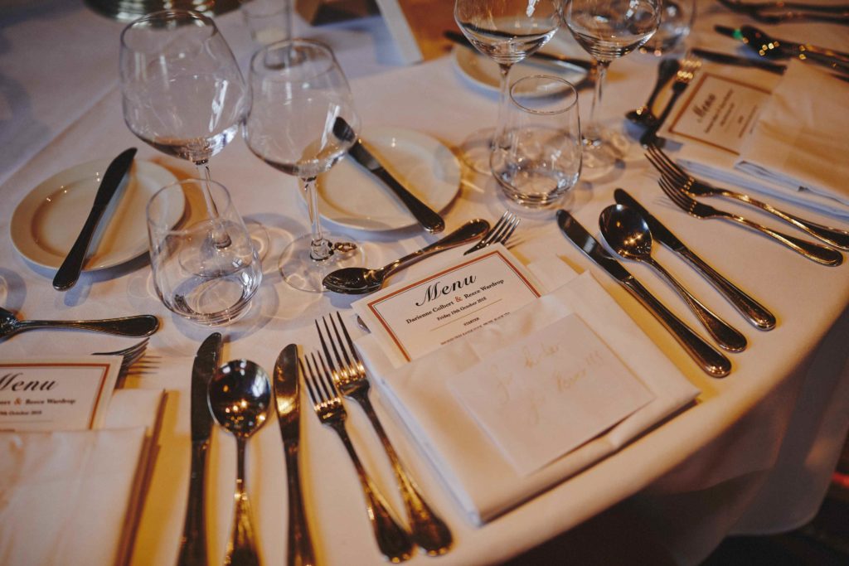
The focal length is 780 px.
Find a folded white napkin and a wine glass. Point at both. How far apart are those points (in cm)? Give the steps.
Folded white napkin: pixel (471, 440), depth ≈ 49.2 cm
Wine glass: pixel (303, 141), depth ≈ 65.0 cm
Gap across the image ≈ 25.6 cm
Depth gap = 65.0 − 49.2 = 15.8 cm
Distance = √(gap across the image² + depth gap²) = √(25.6² + 15.8²) = 30.1 cm
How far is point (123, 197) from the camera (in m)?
0.696
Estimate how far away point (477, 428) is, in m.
0.499
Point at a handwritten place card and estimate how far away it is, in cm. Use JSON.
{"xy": [550, 394], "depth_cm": 51.3}
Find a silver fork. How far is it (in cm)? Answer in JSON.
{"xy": [359, 392], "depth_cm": 54.0}
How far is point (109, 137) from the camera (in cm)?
77.8
